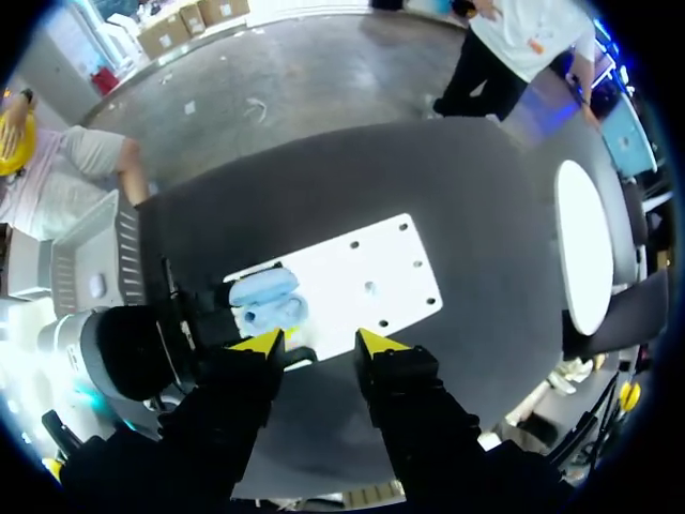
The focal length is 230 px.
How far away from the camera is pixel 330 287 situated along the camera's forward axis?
309mm

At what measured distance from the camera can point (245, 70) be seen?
1.286 m

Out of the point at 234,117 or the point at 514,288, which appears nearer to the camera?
the point at 514,288

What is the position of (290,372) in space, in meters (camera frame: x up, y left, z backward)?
(-0.177, 0.056, -0.291)

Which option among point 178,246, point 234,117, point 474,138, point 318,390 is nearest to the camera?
point 318,390

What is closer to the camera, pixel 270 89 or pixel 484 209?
pixel 484 209

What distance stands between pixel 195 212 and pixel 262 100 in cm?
130.7

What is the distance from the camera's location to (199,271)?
1.018ft

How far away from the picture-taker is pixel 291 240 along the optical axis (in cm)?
32.4

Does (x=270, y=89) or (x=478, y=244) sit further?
(x=270, y=89)

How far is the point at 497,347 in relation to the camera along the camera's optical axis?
29.9 centimetres

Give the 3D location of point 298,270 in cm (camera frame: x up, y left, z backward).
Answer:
(-2.9, 4.3, -31.2)

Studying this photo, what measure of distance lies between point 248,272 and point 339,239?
13.9 centimetres

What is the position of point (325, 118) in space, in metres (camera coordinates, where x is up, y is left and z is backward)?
(0.783, 0.020, -1.191)

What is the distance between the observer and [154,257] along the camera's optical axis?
31.0cm

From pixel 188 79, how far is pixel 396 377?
2.343 metres

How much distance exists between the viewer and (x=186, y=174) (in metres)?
1.132

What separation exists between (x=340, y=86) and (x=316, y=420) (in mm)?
1675

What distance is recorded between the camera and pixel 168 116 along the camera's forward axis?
120.5 cm

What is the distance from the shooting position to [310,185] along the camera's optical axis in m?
0.339

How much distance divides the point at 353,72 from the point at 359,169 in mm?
1489

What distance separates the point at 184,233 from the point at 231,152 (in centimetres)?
104.7

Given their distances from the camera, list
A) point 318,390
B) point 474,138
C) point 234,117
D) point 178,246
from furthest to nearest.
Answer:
point 234,117
point 474,138
point 178,246
point 318,390
